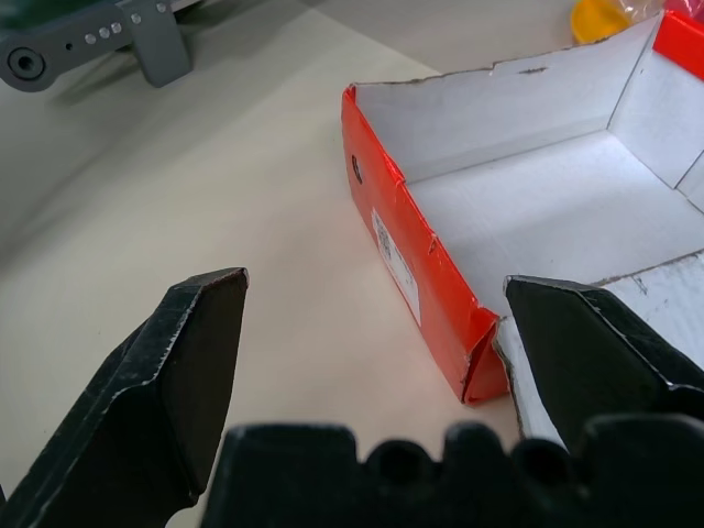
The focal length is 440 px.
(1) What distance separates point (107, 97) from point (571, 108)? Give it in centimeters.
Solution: About 38 centimeters, straight-line.
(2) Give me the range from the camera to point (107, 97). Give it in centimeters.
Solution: Its depth is about 38 centimeters.
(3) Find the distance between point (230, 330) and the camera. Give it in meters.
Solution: The depth is 0.09 meters.
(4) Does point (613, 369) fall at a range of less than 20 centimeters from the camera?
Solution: yes
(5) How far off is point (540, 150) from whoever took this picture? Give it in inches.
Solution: Roughly 12 inches from the viewpoint.
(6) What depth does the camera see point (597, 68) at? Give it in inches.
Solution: Somewhere near 11 inches.
